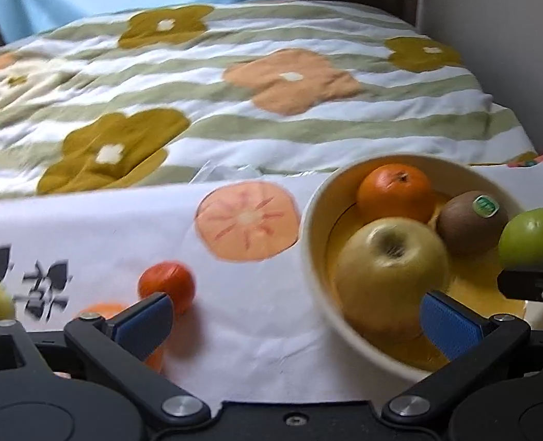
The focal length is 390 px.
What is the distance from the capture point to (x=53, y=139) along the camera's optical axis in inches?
26.69

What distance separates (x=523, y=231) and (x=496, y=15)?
1.024 metres

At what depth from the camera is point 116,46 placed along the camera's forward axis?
0.933 m

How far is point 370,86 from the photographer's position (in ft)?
2.596

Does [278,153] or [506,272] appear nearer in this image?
[506,272]

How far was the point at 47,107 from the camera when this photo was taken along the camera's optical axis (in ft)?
2.463

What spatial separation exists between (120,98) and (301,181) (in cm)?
58.9

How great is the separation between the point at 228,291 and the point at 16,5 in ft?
5.271

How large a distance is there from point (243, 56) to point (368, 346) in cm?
81.2

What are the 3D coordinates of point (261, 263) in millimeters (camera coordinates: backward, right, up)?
(-277, -7, -31)

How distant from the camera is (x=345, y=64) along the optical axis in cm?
85.1

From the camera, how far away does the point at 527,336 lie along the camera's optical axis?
3.17 inches

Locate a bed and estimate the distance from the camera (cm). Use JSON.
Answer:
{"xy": [251, 98], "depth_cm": 73.8}

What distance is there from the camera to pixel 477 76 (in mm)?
1019

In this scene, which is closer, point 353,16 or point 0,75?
point 0,75

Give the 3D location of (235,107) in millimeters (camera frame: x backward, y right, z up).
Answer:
(-712, -71, 215)

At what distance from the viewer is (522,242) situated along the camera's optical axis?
189mm

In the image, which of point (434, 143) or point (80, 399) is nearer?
point (80, 399)

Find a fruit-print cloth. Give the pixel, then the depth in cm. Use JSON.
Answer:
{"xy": [107, 242], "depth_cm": 28.6}
